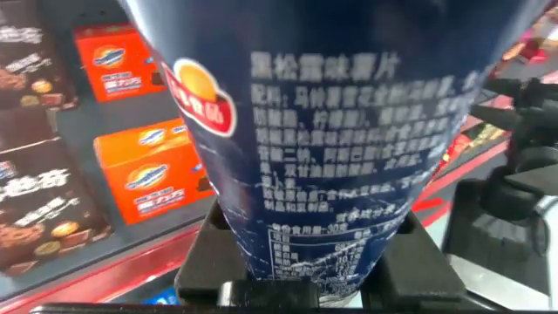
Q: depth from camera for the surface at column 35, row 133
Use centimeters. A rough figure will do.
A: Maybe 20 cm.
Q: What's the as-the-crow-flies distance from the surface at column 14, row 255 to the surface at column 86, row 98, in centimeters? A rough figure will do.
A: 25 cm or so.
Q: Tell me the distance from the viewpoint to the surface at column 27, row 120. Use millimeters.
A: The camera is 213 mm from the surface at column 27, row 120.
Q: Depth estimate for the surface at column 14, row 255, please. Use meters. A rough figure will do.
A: The camera is 0.24 m from the surface at column 14, row 255.
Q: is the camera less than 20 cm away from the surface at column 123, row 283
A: No.
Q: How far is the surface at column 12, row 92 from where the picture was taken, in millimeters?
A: Roughly 344 mm from the viewpoint.
